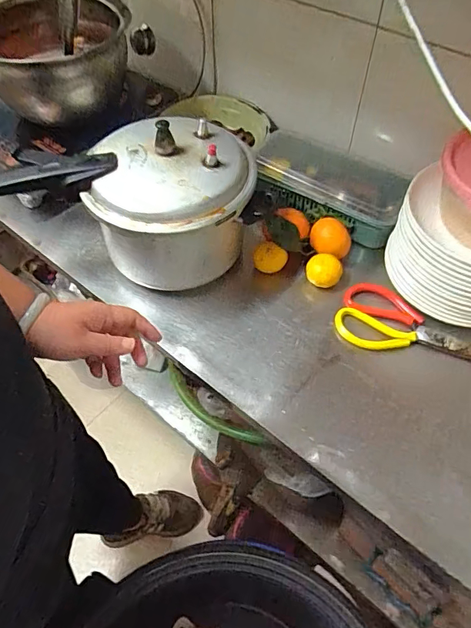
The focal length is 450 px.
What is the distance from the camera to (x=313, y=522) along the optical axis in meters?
0.848

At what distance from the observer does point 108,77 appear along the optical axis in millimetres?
790

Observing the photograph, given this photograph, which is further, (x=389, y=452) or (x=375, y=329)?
(x=375, y=329)

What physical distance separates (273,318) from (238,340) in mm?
68

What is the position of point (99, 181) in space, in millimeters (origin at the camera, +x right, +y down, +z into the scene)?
(-181, -177, 595)

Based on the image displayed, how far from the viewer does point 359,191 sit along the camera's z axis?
76.6cm

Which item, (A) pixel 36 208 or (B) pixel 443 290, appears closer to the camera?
(B) pixel 443 290

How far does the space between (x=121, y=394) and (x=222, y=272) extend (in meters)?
0.889

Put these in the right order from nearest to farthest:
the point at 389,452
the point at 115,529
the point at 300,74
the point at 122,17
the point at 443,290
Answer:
the point at 389,452 < the point at 443,290 < the point at 122,17 < the point at 300,74 < the point at 115,529

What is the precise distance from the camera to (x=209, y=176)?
1.961 feet

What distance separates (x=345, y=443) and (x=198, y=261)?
315mm

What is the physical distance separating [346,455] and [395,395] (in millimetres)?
113

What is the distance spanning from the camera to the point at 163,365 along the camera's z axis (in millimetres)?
1050

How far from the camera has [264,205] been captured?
0.612 meters

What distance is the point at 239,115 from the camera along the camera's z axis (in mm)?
911

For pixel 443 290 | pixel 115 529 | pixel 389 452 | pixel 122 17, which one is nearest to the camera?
pixel 389 452

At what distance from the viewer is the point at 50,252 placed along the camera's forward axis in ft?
2.484

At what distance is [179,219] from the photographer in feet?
1.882

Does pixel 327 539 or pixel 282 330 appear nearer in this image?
pixel 282 330

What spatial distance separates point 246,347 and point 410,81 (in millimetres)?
507

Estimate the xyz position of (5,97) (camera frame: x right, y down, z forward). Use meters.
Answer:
(-0.400, -0.377, 0.778)

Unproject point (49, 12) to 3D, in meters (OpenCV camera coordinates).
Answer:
(-0.328, -0.532, 0.790)

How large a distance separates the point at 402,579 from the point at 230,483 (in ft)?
1.254
